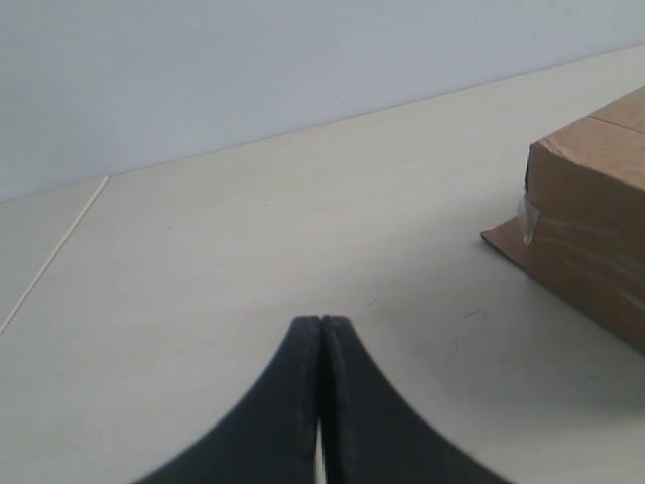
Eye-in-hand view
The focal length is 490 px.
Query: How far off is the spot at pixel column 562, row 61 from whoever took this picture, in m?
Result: 0.625
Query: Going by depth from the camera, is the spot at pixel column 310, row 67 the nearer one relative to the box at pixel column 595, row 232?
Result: no
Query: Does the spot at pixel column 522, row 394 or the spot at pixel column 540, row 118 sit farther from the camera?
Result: spot at pixel column 540, row 118
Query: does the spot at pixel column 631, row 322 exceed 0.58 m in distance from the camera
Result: no
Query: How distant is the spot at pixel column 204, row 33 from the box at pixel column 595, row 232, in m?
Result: 0.474
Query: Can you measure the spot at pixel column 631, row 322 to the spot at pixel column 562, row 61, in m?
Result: 0.447
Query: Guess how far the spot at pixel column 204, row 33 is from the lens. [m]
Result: 0.581
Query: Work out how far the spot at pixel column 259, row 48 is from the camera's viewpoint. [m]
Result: 0.596
